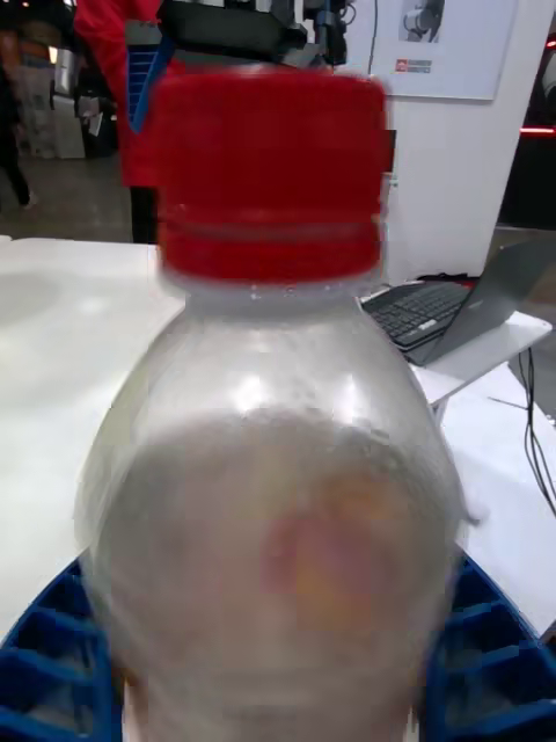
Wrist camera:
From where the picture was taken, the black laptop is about 934 millimeters away.
